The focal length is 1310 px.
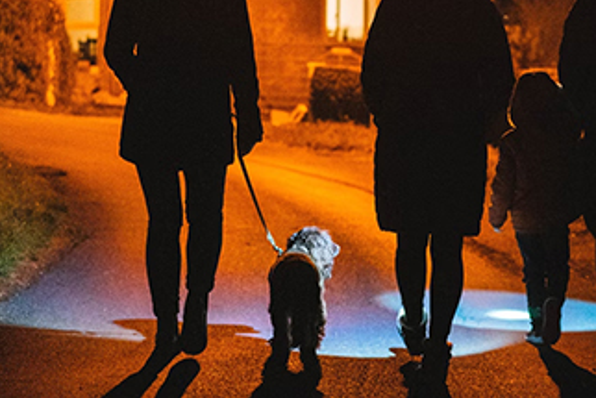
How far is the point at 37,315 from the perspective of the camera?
767cm

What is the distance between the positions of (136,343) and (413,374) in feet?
5.04

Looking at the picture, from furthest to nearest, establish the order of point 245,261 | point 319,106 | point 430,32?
1. point 319,106
2. point 245,261
3. point 430,32

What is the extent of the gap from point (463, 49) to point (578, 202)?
4.42 ft

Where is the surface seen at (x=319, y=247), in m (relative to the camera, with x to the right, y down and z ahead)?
(0.11, 0.25, 6.79)

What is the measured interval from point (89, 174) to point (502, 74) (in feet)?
27.0

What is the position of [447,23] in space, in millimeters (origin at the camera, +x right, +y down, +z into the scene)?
(691, -818, 6038)

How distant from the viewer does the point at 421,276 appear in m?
6.41

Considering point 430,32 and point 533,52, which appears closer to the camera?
point 430,32

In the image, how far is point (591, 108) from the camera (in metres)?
6.17

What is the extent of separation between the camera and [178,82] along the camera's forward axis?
6.42 m

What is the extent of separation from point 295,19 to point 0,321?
23262mm

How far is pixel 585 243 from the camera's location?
34.6 feet

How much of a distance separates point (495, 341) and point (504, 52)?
1881 millimetres

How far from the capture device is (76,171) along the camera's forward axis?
13981 mm

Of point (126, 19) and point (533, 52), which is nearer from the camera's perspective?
point (126, 19)

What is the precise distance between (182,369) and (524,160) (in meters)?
2.11

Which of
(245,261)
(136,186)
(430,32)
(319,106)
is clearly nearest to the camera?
(430,32)

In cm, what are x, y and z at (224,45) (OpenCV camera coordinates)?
(-36, -75, 643)

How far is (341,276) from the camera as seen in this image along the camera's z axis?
913 centimetres

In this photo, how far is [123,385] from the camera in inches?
245

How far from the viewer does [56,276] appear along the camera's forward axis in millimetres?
8817

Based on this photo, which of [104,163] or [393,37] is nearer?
[393,37]
